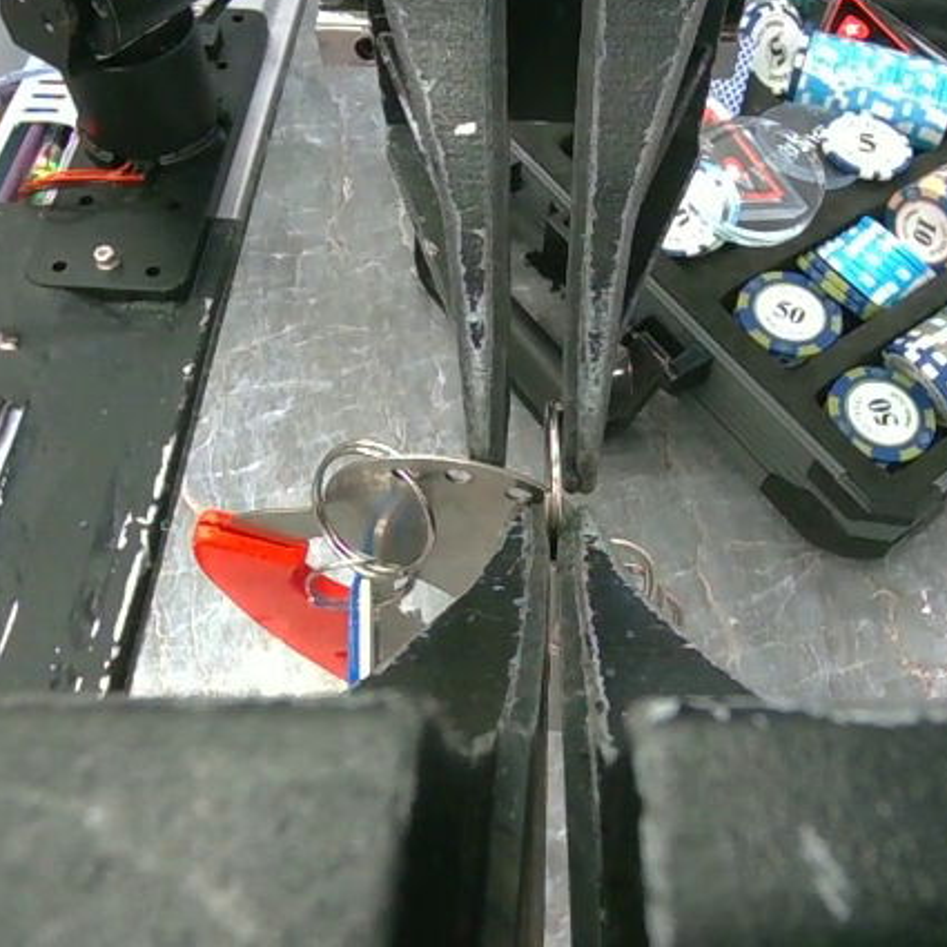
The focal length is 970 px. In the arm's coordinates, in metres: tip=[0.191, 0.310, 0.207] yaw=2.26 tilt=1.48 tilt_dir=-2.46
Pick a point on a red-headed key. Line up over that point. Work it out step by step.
Red-headed key: at (252, 558)
Spot straight below the gripper: (506, 805)
Offset right in the image ≈ -0.052 m
Offset up in the image ≈ 0.006 m
Image right, in the arm's axes = (cos(yaw), sin(yaw)) = (cos(2.26), sin(2.26)) = (-0.636, 0.772)
Image up, in the arm's axes = (-sin(yaw), cos(yaw)) = (-0.772, -0.636)
Move = offset right × image right + offset up × image up = -0.052 × (-0.636, 0.772) + 0.006 × (-0.772, -0.636) = (0.028, -0.044) m
Target = tip + move = (0.191, 0.310) + (0.028, -0.044) = (0.219, 0.266) m
Length of the move = √(0.028² + (-0.044)²) = 0.052 m
Lined up before the move (within 0.02 m)? 0.052 ≥ 0.02, so no
